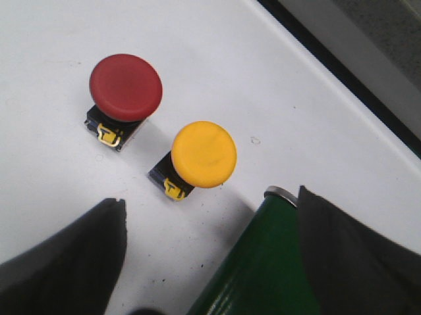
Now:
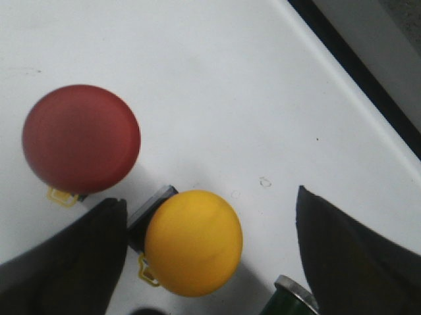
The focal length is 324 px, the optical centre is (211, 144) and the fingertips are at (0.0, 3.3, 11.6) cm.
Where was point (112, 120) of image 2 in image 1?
[145, 77]
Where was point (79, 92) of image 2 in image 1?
[123, 57]
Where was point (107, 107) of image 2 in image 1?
[142, 68]
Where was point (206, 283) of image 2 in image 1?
[210, 178]
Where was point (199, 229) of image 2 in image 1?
[205, 143]
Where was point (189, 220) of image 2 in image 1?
[198, 137]
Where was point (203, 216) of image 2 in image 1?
[208, 135]
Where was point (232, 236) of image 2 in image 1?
[228, 150]
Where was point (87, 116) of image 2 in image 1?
[130, 73]
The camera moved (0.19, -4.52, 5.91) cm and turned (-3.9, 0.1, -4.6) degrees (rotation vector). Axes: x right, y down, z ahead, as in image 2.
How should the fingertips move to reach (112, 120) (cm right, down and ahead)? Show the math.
Match in image 1: (145, 77)
Lens distortion: small
Without the rotation = (145, 77) rotated by (3.9, -0.1, 4.6) degrees = (150, 48)
Parallax in y = 48 - 120 = -72 px
Pixels from centre = 48 - 144 = -96 px
Depth = (focal length × move down - pixels from centre × move ahead) / parallax = (324 × (-4.52) - (-96) × 5.91) / (-72) = (-1464.48 - (-567.36)) / (-72) = -897.12 / (-72) = 12.5 cm
Right of the camera = (x - centre x) × depth / focal length = (112 - 211) × 12.5 / 324 = -3.8 cm
Down from the camera = (y - centre y) × depth / focal length = (120 - 144) × 12.5 / 324 = -0.9 cm
Offset = (right, down, depth) - fingertips = (-3.8, -0.9, 12.5) - (0.0, 3.3, 11.6) = (-3.8, -4.2, 0.9) cm
Between the fingers? no
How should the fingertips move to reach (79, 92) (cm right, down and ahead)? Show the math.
Match in image 1: (123, 57)
Lens distortion: small
Without the rotation = (123, 57) rotated by (3.9, -0.1, 4.6) degrees = (129, 26)
Parallax in y = 26 - 92 = -66 px
Pixels from centre = 26 - 144 = -118 px
Depth = (focal length × move down - pixels from centre × move ahead) / parallax = (324 × (-4.52) - (-118) × 5.91) / (-66) = (-1464.48 - (-697.38)) / (-66) = -767.1 / (-66) = 11.6 cm
Right of the camera = (x - centre x) × depth / focal length = (79 - 211) × 11.6 / 324 = -4.7 cm
Down from the camera = (y - centre y) × depth / focal length = (92 - 144) × 11.6 / 324 = -1.9 cm
Offset = (right, down, depth) - fingertips = (-4.7, -1.9, 11.6) - (0.0, 3.3, 11.6) = (-4.7, -5.2, 0.0) cm
Between the fingers? no
